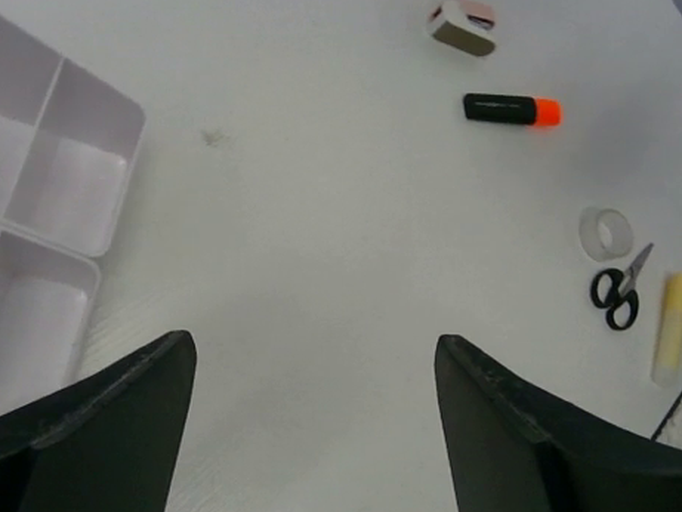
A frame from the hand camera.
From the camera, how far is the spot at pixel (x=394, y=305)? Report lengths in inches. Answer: Roughly 17.7 inches.
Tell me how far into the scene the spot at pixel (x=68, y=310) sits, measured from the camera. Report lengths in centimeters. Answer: About 34.6 centimeters from the camera.
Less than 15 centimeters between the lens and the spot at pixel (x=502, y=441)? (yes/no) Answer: Yes
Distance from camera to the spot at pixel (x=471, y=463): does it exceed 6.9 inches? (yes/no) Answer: No
